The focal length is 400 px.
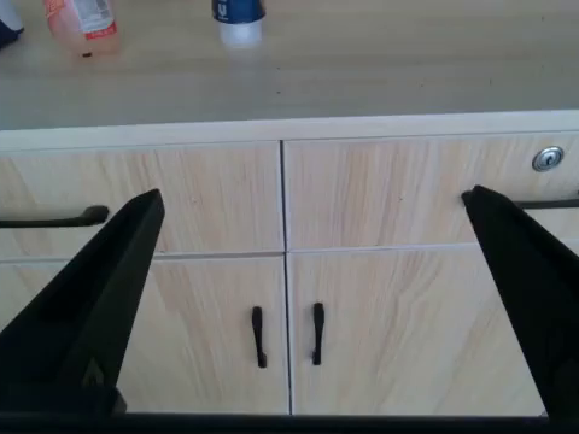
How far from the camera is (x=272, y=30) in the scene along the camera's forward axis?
0.43 metres

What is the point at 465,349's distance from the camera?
0.60 metres

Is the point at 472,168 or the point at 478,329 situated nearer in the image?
the point at 472,168

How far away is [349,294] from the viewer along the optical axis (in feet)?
1.59

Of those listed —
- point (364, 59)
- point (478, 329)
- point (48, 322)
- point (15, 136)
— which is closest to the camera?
point (48, 322)

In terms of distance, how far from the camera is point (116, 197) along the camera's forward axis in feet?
1.15

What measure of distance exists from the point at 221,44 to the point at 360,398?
24.96 inches

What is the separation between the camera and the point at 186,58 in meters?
0.39

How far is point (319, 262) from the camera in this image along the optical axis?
1.422 ft

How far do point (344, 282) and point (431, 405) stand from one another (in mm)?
449

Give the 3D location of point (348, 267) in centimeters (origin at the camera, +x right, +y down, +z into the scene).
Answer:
(6.6, 5.6, 44.4)

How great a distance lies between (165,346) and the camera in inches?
22.29

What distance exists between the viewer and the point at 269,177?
0.35 meters

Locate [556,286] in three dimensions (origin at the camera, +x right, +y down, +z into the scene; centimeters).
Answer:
(5.6, 1.5, 8.3)

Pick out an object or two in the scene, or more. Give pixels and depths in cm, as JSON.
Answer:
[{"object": "small lock", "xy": [550, 158], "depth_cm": 35.3}]

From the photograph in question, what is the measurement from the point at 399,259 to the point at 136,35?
14.79 inches

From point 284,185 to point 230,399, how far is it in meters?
0.52

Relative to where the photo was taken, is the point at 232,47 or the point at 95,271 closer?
the point at 95,271
